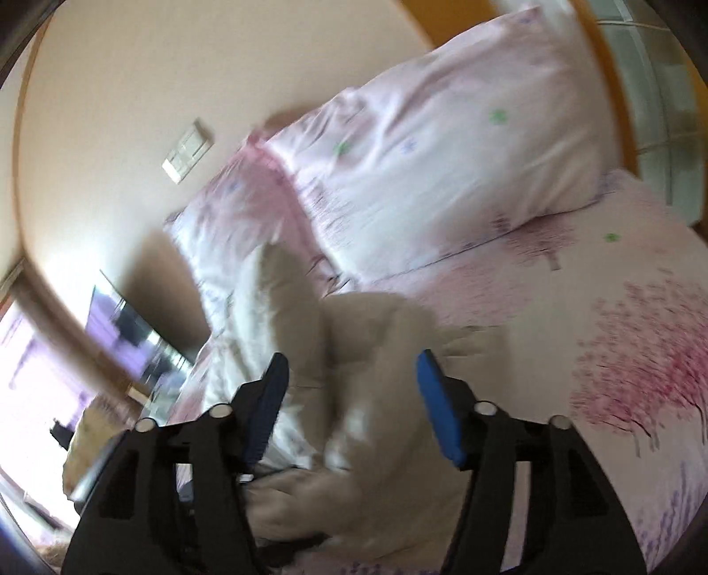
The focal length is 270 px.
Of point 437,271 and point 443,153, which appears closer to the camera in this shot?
point 443,153

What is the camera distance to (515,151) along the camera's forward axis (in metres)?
0.276

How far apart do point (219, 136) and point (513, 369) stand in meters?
0.700

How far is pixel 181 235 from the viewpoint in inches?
25.21

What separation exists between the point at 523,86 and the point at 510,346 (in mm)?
331

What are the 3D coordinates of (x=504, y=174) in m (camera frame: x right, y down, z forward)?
(0.202, -0.149, 0.300)

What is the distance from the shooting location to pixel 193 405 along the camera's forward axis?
571 mm

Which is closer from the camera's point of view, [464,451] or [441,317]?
[464,451]

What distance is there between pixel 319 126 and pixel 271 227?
24.8 centimetres

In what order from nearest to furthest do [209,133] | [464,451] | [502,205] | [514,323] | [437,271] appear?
[464,451], [514,323], [502,205], [437,271], [209,133]

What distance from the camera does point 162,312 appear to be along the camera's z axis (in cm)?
103.1

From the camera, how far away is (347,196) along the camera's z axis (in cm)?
43.1

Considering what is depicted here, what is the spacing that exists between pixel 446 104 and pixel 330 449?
15.19 inches

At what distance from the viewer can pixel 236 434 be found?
0.212 ft

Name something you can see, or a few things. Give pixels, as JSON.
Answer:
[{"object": "bed sheet", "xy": [620, 354]}, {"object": "jacket", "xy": [376, 354]}]

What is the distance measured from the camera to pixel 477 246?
41.1cm

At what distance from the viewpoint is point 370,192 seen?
0.405 metres

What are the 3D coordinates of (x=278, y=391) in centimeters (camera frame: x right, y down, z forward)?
(-2.8, 3.9, 9.5)
